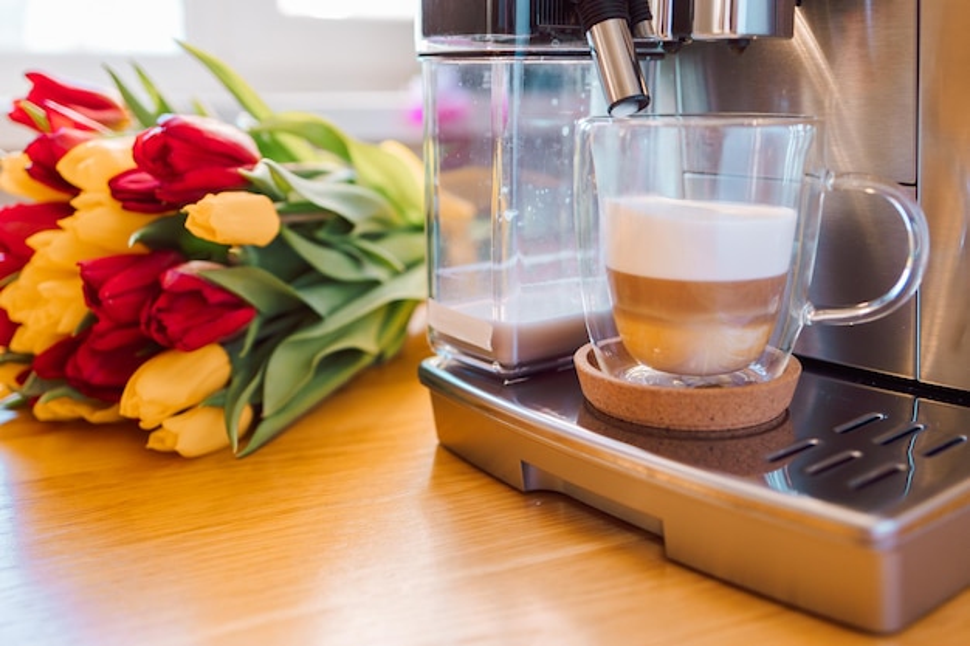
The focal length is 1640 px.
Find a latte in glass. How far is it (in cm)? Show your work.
Position in the image: (696, 279)
Endpoints: (608, 274), (784, 284)
Size in pixels = √((784 - 608)² + (284 - 274)²) = 176 px
True size ≈ 6.6 cm
Distance = focal length × true size / size in pixels = 1640 × 6.6 / 176 = 61.5 cm
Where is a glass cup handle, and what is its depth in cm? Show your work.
Position in the image: (910, 267)
Endpoints: (868, 321), (896, 186)
Size in pixels = √((896 - 868)² + (321 - 186)²) = 138 px
True size ≈ 5.1 cm
Distance = focal length × true size / size in pixels = 1640 × 5.1 / 138 = 60.6 cm
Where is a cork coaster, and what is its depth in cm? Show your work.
Position in the image: (685, 398)
Endpoints: (583, 392), (787, 406)
Size in pixels = √((787 - 583)² + (406 - 392)²) = 204 px
True size ≈ 7.8 cm
Distance = focal length × true size / size in pixels = 1640 × 7.8 / 204 = 62.7 cm
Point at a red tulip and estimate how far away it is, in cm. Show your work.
Position in the image: (185, 163)
Endpoints: (112, 189), (251, 140)
Size in pixels = √((251 - 112)² + (189 - 140)²) = 147 px
True size ≈ 6.6 cm
Distance = focal length × true size / size in pixels = 1640 × 6.6 / 147 = 73.6 cm
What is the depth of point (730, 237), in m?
0.601
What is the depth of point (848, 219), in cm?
67.7
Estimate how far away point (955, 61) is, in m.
0.627
